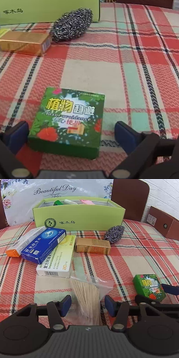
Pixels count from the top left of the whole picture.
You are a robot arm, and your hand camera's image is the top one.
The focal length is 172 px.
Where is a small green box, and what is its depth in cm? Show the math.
Pixel: (70, 119)
Opposite edges: (34, 117), (101, 127)
Size in pixels = sqrt((101 - 34)^2 + (127 - 117)^2) = 68 px
Real size: about 6.0 cm
Distance = focal length * real size / size in pixels = 172 * 6.0 / 68 = 15.2 cm
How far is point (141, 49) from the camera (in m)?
0.256
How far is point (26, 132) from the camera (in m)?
0.136
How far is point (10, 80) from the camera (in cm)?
21.6
